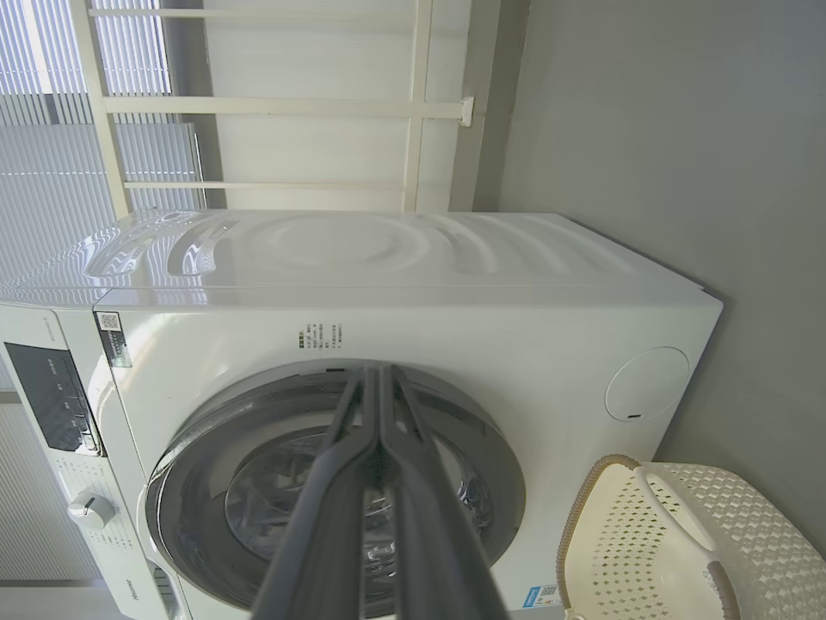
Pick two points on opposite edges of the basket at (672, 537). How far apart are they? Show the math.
Actual size ≈ 25.1 cm
Edges: (563, 537), (804, 537)
Size in pixels = 804 - 563 = 241 px
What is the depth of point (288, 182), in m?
1.21
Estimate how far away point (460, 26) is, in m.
1.11
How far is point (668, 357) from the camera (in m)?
0.47
